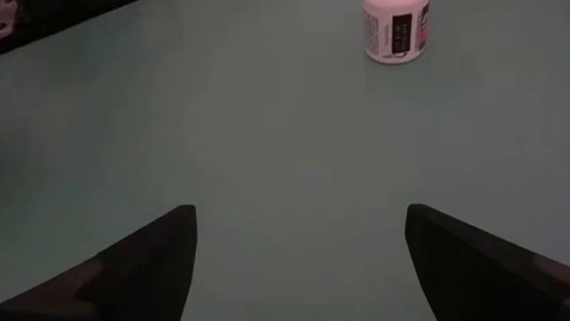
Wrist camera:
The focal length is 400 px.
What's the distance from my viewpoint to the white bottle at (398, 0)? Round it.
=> 20 cm or so.
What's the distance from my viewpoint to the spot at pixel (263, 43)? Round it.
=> 26 cm or so.
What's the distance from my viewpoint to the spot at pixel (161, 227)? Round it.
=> 9 cm or so.
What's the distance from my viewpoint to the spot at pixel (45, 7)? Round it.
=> 31 cm or so.
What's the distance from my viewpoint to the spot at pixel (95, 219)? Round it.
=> 19 cm or so.
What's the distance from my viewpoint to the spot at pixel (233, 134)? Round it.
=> 21 cm or so.
